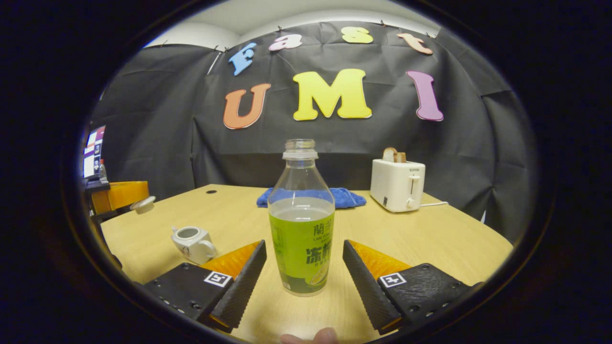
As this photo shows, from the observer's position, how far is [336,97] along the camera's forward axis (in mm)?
620

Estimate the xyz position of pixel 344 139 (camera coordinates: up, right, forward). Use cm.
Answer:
(17.9, 15.8, 63.2)

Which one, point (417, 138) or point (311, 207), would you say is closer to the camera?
point (311, 207)

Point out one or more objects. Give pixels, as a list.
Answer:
- open white teapot (192,243)
- clear plastic water bottle (301,224)
- lid (142,204)

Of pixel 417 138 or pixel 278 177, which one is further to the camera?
pixel 278 177

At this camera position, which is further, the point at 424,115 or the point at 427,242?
the point at 424,115

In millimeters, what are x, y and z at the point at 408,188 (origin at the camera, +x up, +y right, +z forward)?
(-39, 283, 366)

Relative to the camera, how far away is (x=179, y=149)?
0.743 metres

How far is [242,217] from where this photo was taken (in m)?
0.403

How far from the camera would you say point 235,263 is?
9.0cm

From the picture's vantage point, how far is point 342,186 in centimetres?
68.7

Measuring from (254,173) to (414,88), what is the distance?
3.130 feet

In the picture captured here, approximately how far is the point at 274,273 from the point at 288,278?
0.253ft

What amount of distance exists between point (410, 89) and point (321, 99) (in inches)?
17.75

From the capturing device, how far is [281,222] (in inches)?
4.85

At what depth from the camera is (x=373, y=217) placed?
397mm

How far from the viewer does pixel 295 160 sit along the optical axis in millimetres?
130

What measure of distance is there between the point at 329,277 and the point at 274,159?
25.18 inches
